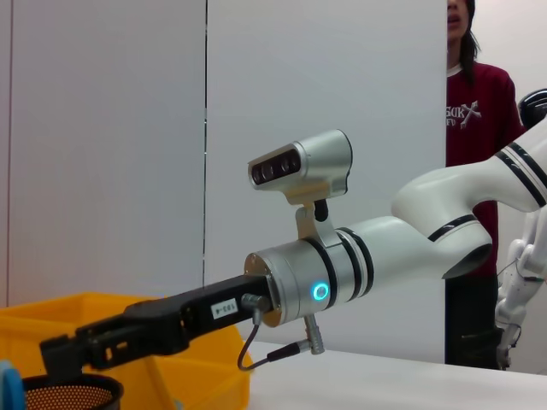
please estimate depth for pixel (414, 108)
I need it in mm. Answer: about 815 mm
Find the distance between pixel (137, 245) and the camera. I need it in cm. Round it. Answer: about 75 cm
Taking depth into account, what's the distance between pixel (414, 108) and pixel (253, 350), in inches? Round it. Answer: about 18 in
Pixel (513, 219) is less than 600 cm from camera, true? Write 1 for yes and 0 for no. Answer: 1
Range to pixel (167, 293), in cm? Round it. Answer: about 83 cm
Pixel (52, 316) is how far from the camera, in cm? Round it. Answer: about 56 cm
